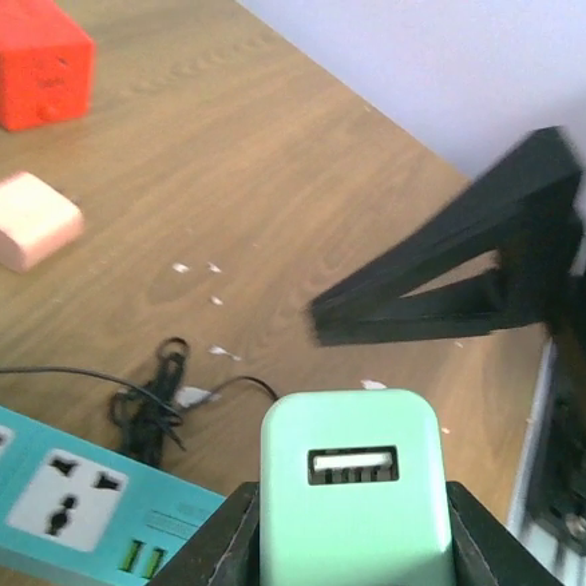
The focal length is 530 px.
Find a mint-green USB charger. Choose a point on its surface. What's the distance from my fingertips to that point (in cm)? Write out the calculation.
Where the fingertips would meet: pixel (352, 515), depth: about 9.5 cm
Mint-green USB charger: pixel (357, 565), depth: about 7.2 cm
Ahead = object depth - fingertip depth = 7.2 - 9.5 = -2.3 cm
Right of the fingertips: about 0.1 cm
Down from the fingertips: about -0.2 cm
Straight-line distance = sqrt(ahead^2 + right^2 + down^2) = sqrt((-2.3)^2 + 0.1^2 + (-0.2)^2) = 2.3 cm
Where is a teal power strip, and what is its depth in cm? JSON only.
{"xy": [22, 495], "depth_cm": 20.4}
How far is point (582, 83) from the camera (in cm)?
52.6
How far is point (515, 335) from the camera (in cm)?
46.7
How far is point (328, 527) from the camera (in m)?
0.072
